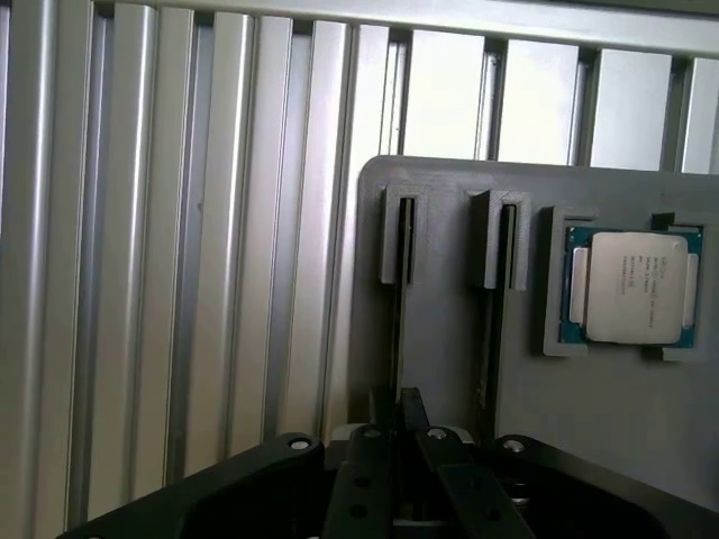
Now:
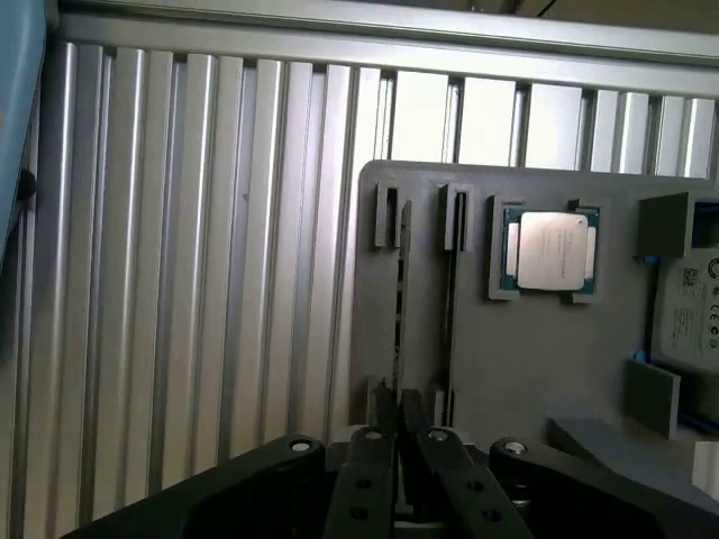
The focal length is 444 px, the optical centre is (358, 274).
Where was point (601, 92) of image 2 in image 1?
[699, 61]
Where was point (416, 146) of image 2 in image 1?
[439, 135]
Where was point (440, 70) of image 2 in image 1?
[474, 29]
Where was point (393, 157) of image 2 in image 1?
[407, 150]
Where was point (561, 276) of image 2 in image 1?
[648, 324]
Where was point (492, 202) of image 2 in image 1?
[550, 217]
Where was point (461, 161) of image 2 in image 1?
[502, 156]
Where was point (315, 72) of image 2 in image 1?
[296, 31]
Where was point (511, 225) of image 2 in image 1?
[577, 250]
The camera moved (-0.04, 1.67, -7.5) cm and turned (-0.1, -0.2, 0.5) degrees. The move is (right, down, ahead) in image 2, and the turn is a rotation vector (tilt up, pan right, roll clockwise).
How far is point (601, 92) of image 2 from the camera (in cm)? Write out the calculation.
In image 1: (699, 61)
Lens distortion: small
Corrected for the turn = (699, 61) rotated by (0.1, 0.2, -0.5) degrees = (700, 56)
Shift in x = 700 - 601 = 99 px
Pixels from centre = 700 - 358 = 342 px
Depth = (focal length * move right - pixels from centre * move ahead) / shift = (444 * (-0.04) - 342 * (-7.5)) / 99 = (-17.76 - (-2565)) / 99 = 2547.24 / 99 = 25.7 cm
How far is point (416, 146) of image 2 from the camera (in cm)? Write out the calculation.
In image 1: (439, 135)
Lens distortion: small
Corrected for the turn = (439, 135) rotated by (0.1, 0.2, -0.5) degrees = (439, 133)
Shift in x = 439 - 416 = 23 px
Pixels from centre = 439 - 358 = 81 px
Depth = (focal length * move right - pixels from centre * move ahead) / shift = (444 * (-0.04) - 81 * (-7.5)) / 23 = (-17.76 - (-607.5)) / 23 = 589.74 / 23 = 25.6 cm
